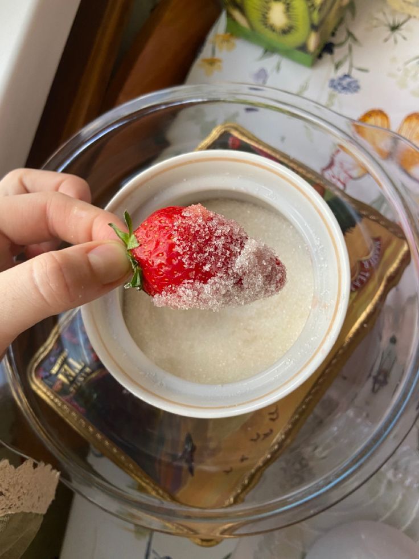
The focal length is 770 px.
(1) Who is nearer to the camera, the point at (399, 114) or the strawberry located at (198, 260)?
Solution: The strawberry located at (198, 260) is closer to the camera.
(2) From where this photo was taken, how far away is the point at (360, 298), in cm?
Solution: Close to 27 cm.
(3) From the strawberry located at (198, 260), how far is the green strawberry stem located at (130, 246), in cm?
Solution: Looks like 2 cm.
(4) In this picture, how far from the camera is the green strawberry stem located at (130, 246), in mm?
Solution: Somewhere near 222 mm.
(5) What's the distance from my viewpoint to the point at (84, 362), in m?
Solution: 0.29 m, roughly.
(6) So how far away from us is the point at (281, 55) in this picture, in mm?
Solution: Its depth is about 309 mm.
